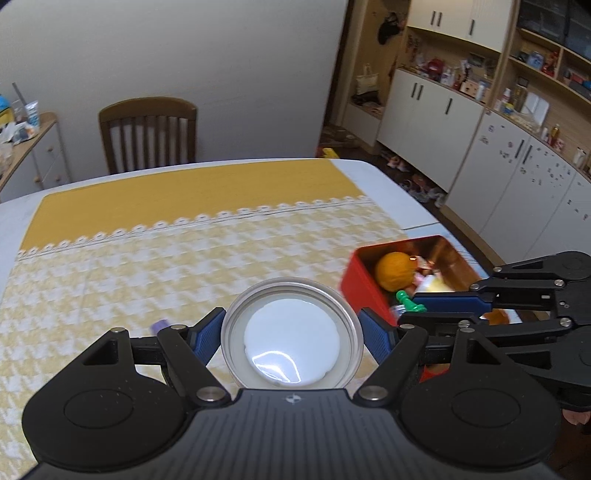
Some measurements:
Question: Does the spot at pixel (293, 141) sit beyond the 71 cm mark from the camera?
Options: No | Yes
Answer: Yes

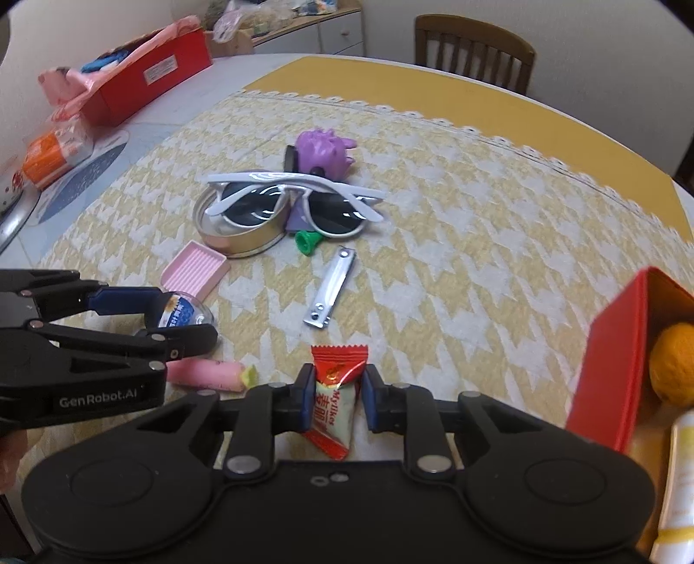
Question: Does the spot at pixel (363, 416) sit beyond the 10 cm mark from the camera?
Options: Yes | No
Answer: Yes

